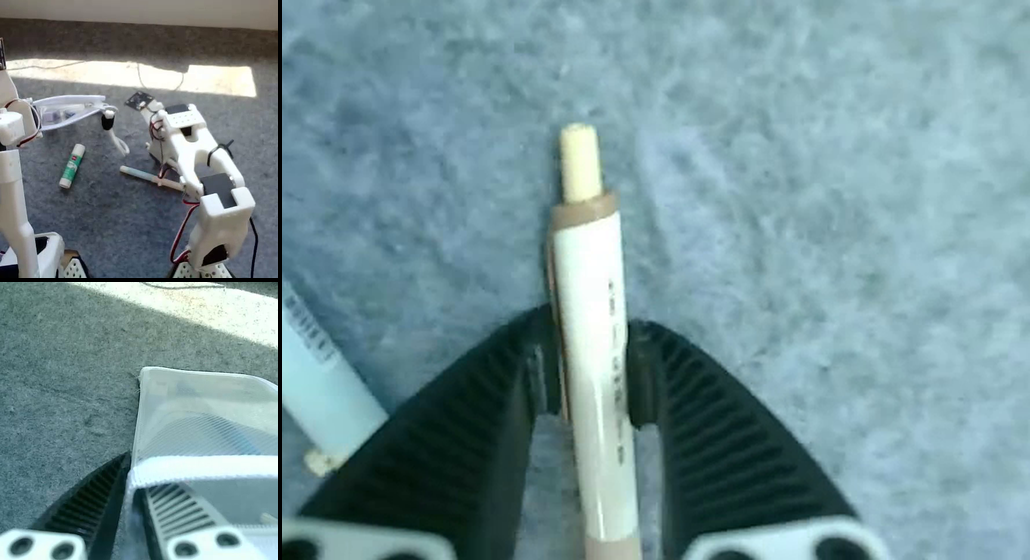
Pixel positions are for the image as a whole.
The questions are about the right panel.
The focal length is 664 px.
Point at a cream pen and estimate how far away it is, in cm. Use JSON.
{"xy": [587, 294], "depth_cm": 10.6}
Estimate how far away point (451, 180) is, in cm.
10.8
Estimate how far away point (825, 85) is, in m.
0.100
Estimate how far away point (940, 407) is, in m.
0.123
